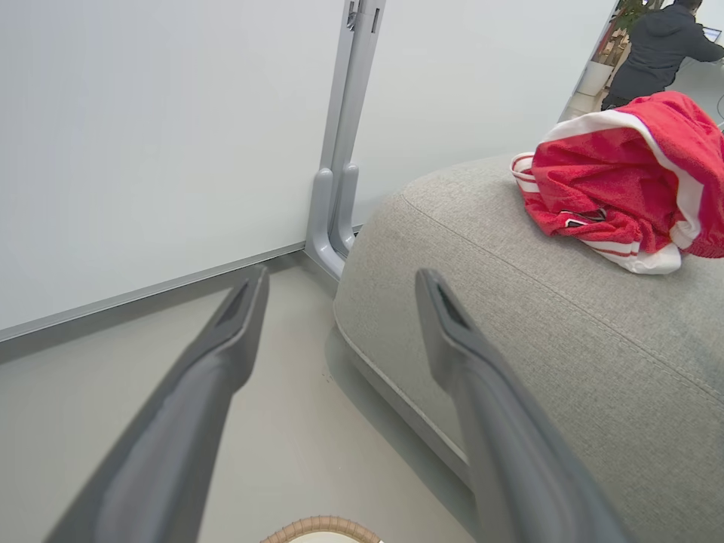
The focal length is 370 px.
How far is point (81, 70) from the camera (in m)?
0.373
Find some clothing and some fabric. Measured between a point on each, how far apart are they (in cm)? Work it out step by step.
Clothing: pixel (650, 62), depth ≈ 247.7 cm
Fabric: pixel (630, 178), depth ≈ 31.3 cm
Gap in the image plane ≈ 237.3 cm
Depth gap = 247.7 - 31.3 = 216.4 cm
Straight-line distance = √(gap in the image plane² + depth gap²) = √(237.3² + 216.4²) = 321.2 cm
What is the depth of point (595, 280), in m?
0.320
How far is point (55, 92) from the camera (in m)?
0.369
